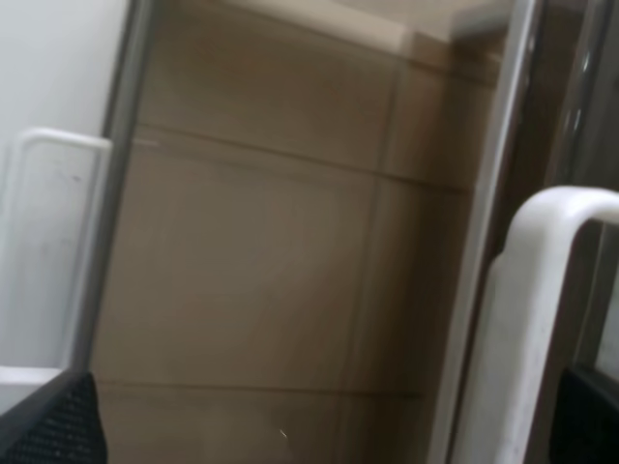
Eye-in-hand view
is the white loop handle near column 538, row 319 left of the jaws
Nope.
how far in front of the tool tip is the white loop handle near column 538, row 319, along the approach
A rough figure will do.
Around 7 centimetres.
